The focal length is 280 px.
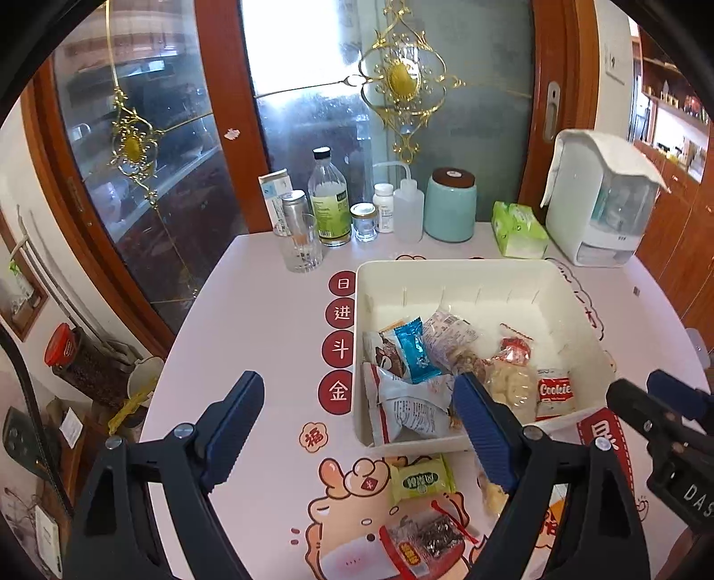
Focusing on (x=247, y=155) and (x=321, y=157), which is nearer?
(x=321, y=157)

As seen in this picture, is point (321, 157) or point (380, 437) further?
point (321, 157)

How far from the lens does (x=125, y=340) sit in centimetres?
100.5

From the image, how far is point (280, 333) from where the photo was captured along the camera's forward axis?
418 mm

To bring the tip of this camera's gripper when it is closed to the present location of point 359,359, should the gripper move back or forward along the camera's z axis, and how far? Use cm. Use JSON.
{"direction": "forward", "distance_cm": 15.8}

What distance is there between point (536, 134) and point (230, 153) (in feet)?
2.264

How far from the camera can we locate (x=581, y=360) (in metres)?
0.275

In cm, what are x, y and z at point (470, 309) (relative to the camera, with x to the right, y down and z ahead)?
(18.4, 1.1, 41.3)

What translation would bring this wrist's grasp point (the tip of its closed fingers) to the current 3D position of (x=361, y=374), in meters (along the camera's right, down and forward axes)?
(0.007, 0.041, 0.155)

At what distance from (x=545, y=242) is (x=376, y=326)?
1.279ft

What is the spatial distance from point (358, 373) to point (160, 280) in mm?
937

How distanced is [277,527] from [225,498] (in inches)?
2.98

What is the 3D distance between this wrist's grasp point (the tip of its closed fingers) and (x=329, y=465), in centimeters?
21.4

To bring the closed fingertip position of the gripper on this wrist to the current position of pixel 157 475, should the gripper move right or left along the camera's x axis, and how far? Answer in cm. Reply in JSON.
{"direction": "left", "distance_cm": 5.9}

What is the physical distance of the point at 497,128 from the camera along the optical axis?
458mm

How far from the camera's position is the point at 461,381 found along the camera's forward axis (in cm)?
10.7

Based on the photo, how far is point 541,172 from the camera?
493 mm

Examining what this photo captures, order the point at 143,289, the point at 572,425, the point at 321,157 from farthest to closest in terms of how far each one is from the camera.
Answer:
the point at 143,289 > the point at 321,157 > the point at 572,425

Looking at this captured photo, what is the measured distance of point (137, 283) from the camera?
83.6cm

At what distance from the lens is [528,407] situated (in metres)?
0.274

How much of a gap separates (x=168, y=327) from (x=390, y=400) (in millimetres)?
1151

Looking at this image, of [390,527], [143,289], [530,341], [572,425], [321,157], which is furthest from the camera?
[143,289]

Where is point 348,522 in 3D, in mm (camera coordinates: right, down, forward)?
(-7, 237, 227)

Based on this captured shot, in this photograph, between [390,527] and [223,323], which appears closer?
[390,527]

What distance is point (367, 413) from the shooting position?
0.273 m

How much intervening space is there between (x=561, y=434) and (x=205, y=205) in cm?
89.9

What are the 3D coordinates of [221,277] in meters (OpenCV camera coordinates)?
(-0.285, -0.053, 0.533)
